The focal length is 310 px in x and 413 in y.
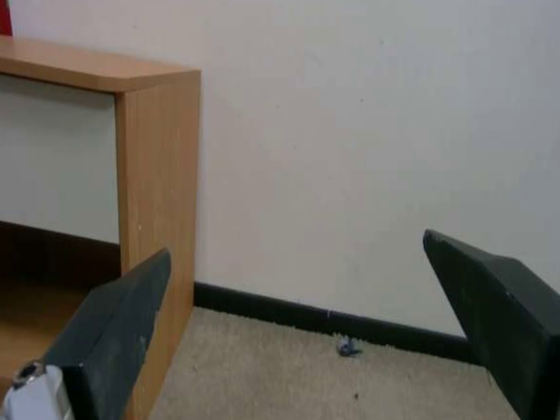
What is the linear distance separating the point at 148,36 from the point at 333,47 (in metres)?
0.394

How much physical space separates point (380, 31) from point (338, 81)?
11.0cm

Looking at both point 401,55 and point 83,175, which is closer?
point 83,175

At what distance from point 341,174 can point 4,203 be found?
0.610 metres

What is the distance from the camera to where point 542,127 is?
0.685 metres

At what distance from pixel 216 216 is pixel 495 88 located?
65.5 cm

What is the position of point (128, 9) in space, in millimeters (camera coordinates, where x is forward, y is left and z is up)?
(654, 318, 316)

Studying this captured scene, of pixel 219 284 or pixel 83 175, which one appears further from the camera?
pixel 219 284

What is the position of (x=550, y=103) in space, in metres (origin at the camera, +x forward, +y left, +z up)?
(0.672, -0.575, 0.169)

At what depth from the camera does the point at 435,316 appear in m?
0.825

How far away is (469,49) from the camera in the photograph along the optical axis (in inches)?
25.68

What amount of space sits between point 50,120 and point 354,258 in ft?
2.120

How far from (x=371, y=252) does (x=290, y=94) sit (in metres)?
0.349

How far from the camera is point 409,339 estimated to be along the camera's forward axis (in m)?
0.841

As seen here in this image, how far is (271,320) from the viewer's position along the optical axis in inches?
33.13

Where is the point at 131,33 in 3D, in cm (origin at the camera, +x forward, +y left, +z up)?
(66.6, 31.8, 28.3)

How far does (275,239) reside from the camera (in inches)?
30.76

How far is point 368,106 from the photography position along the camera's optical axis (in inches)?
27.16

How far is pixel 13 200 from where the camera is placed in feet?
1.358

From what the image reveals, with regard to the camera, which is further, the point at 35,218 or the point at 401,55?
the point at 401,55

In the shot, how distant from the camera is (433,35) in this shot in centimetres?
64.8
